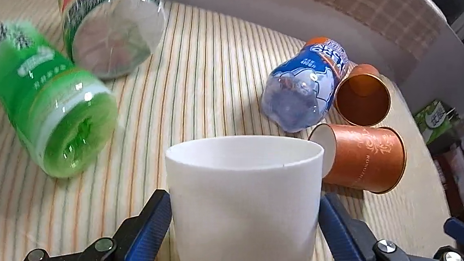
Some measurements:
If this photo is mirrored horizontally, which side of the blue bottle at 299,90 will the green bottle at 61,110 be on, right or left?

right

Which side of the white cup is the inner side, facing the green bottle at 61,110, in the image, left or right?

left

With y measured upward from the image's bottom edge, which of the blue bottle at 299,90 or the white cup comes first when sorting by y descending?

the blue bottle

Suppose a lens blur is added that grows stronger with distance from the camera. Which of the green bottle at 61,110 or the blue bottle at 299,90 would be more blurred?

the blue bottle

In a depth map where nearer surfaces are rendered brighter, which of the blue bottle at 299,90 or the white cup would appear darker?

the blue bottle

